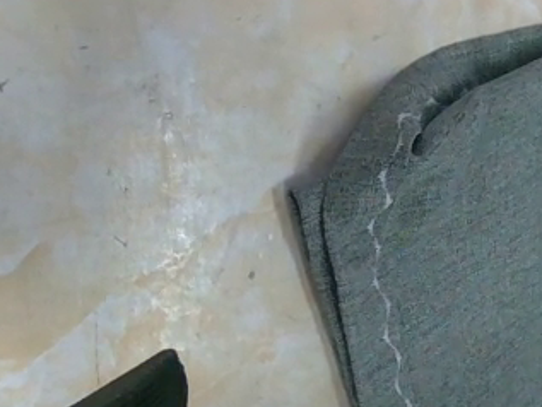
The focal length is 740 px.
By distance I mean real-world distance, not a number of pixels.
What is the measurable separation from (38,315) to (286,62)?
0.104m

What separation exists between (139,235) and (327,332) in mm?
80

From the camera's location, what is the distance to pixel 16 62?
0.198 m

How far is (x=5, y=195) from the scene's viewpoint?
0.659ft

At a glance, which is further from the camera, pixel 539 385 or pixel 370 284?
pixel 539 385

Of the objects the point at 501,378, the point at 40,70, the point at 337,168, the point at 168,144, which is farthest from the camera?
the point at 501,378

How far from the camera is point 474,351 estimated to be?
0.970 ft

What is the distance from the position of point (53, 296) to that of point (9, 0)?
0.250ft

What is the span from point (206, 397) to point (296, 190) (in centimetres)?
7.3

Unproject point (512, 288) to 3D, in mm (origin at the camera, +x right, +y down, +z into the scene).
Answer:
(102, 36, 300)

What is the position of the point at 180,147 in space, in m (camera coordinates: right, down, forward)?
(-0.025, -0.016, 0.224)

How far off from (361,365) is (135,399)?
0.154m

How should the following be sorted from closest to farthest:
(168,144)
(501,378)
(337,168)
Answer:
1. (168,144)
2. (337,168)
3. (501,378)

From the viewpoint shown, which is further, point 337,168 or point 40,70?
point 337,168

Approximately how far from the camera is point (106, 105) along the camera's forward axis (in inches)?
8.31

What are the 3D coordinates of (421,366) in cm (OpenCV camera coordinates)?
(5.9, 6.4, 28.1)

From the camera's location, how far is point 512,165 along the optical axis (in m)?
0.282

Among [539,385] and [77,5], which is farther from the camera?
[539,385]

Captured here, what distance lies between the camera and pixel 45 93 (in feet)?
0.665

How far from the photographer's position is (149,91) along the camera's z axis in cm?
21.6

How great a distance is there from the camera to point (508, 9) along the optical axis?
0.283m

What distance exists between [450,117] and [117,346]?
5.17 inches

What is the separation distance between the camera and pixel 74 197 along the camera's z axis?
0.690ft
